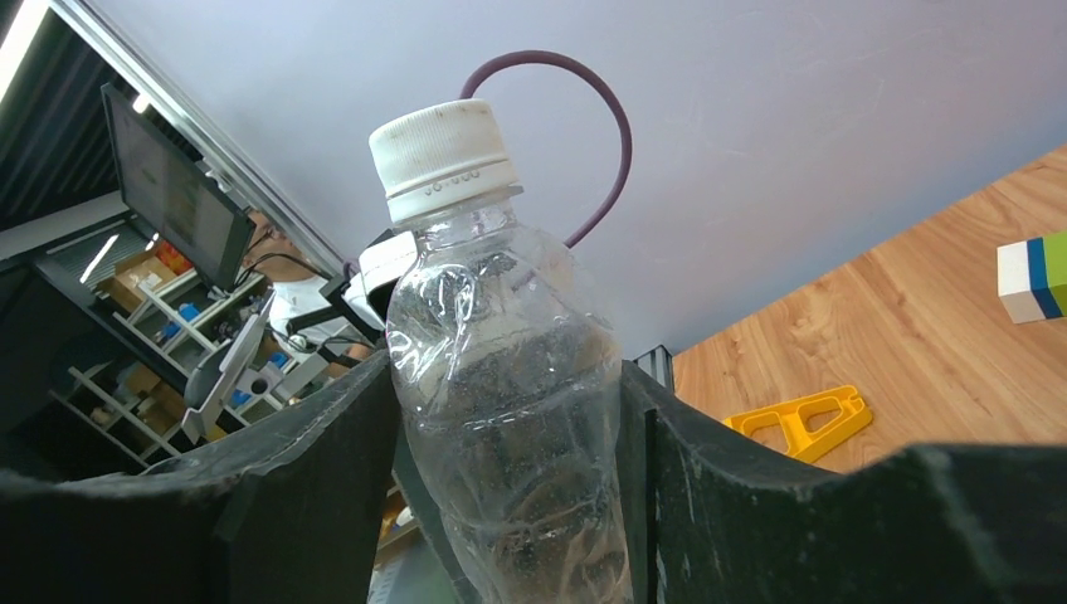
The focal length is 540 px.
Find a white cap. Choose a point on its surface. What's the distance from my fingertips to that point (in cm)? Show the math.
Where the fingertips would meet: at (506, 364), depth ~ 14.9 cm
White cap: at (442, 162), depth ~ 11.8 cm
Forward = object depth - fingertip depth = 11.8 - 14.9 = -3.1 cm
Right of the fingertips ~ -1.3 cm
Down from the fingertips ~ -4.8 cm
Total distance = sqrt(forward**2 + right**2 + down**2) = sqrt((-3.1)**2 + (-1.3)**2 + (-4.8)**2) = 5.9 cm
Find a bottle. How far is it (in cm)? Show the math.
Location: (505, 357)
Opposite edges: (391, 363), (617, 344)
Apparent span = sqrt((617 - 391)**2 + (363 - 344)**2) = 227 px
True span ~ 5.4 cm
Depth = focal length * true span / apparent span = 540 * 5.4 / 227 = 12.8 cm
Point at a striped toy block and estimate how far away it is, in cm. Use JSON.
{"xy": [1032, 261], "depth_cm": 41.9}
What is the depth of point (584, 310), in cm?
12.7
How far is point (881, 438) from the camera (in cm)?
43.0
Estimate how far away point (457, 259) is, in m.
0.122
